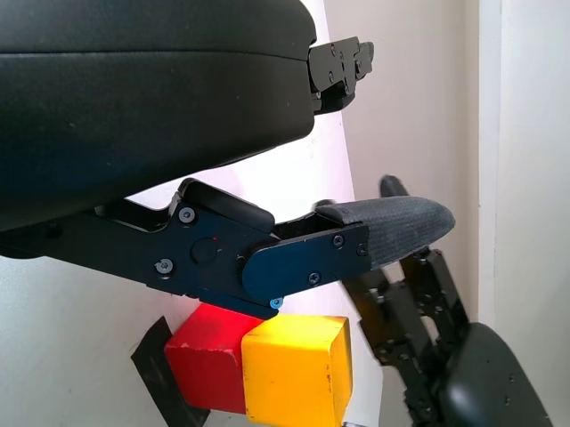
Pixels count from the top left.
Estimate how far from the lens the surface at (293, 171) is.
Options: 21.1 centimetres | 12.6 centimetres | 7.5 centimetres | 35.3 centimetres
35.3 centimetres
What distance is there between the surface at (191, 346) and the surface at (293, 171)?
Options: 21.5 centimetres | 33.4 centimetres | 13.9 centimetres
21.5 centimetres
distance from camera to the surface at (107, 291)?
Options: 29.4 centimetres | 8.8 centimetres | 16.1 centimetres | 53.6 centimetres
16.1 centimetres
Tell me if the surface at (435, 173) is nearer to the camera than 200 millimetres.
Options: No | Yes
No
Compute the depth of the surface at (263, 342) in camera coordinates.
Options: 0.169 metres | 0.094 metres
0.169 metres
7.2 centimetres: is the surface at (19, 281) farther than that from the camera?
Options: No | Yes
Yes
